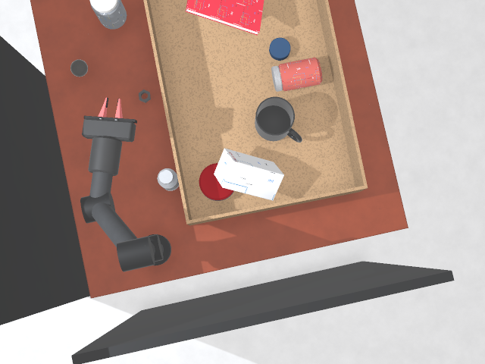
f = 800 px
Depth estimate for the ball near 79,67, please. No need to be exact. 1.8 metres
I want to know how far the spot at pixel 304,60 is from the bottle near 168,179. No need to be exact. 0.4 metres
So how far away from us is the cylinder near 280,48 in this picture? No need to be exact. 1.8 metres
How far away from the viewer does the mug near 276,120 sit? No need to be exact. 1.9 metres
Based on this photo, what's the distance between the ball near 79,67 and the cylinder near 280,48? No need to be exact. 0.5 metres
